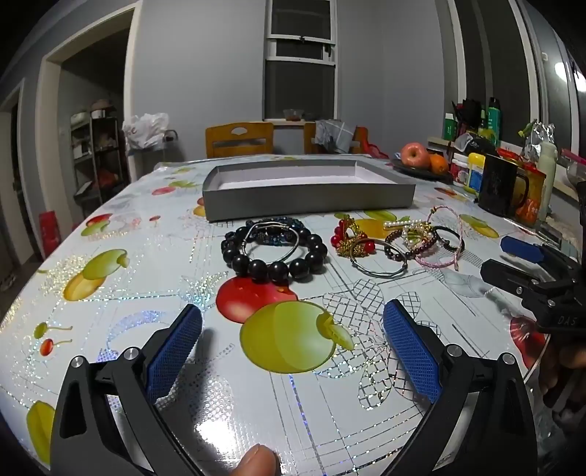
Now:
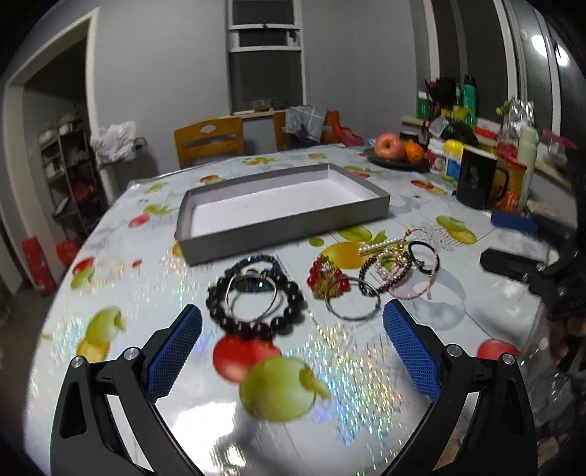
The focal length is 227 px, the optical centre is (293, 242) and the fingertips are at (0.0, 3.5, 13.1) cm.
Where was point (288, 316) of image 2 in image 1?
[309, 264]
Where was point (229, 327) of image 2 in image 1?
[242, 268]
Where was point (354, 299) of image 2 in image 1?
[379, 261]
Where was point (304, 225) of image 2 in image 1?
[330, 200]
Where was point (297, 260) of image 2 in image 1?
[321, 226]
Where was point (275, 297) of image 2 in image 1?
[297, 247]
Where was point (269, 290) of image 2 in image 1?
[290, 243]
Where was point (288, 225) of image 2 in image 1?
[314, 197]
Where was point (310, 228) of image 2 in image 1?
[336, 204]
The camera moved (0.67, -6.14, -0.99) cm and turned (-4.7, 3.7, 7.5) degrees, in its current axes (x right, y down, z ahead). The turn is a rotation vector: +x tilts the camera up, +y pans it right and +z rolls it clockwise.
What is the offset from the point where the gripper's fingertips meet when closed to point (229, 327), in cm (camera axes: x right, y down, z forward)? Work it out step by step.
Same point in image 1: (242, 268)
Lens distortion: too large to triangulate
Depth by eye: about 17.7 cm
Right of the camera: about -5.5 cm
Down from the camera: about 7.3 cm
Offset = (right, down, depth) - fingertips = (-5.5, 7.3, 17.7) - (0.0, 3.5, 13.1) = (-5.5, 3.8, 4.6) cm
Between the fingers? no
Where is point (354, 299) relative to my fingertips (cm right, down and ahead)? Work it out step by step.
Same point in image 1: (379, 261)
Lens distortion: small
Corrected for the turn = (379, 261) rotated by (4.7, -3.7, -7.5) degrees = (363, 232)
Parallax in y = 232 - 299 = -67 px
Pixels from centre = 232 - 242 = -10 px
Depth = (focal length * move down - pixels from centre * move ahead) / parallax = (227 * (-6.14) - (-10) * (-0.99)) / (-67) = (-1393.78 - 9.9) / (-67) = -1403.68 / (-67) = 21.0 cm
Right of the camera: about 5.9 cm
Down from the camera: about 5.6 cm
Offset = (right, down, depth) - fingertips = (5.9, 5.6, 21.0) - (0.0, 3.5, 13.1) = (5.9, 2.1, 7.9) cm
Between the fingers? no
